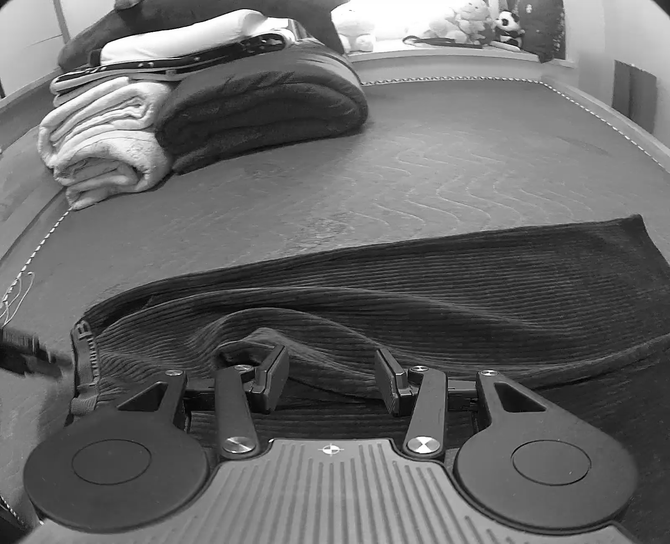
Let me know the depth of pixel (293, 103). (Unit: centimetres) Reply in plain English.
Approximately 67.2 cm.
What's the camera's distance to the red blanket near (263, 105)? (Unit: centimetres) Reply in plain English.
Close to 67.4 cm.
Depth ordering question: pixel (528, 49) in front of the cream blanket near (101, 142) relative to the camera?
Nope.
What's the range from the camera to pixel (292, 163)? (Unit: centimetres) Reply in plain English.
I'd say 68.7 cm.
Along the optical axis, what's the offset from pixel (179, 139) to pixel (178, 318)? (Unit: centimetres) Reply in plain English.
About -36.5 cm.
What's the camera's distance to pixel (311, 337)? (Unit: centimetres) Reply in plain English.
Maybe 31.9 cm.
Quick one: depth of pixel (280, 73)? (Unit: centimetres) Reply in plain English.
Its depth is about 61.5 cm.
